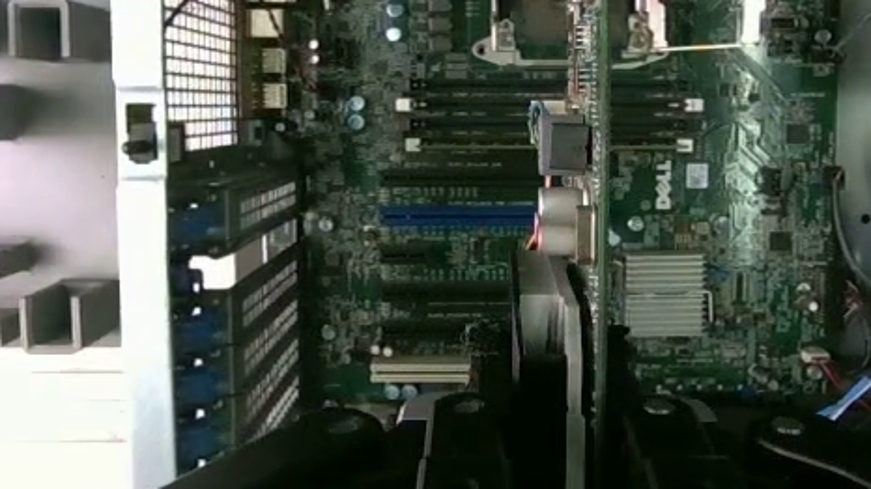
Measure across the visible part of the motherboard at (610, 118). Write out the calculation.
Actual size: about 29.8 cm
Opposite edges: (264, 118), (832, 118)
Apparent size = 832 - 264 = 568 px
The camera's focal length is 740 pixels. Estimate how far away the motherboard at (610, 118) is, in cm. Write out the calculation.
Depth = focal length * actual size / apparent size = 740 * 29.8 / 568 = 38.8 cm
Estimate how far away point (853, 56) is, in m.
0.399
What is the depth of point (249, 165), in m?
0.340
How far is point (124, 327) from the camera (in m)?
0.243
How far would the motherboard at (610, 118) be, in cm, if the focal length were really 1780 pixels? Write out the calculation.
Depth = focal length * actual size / apparent size = 1780 * 29.8 / 568 = 93.4 cm
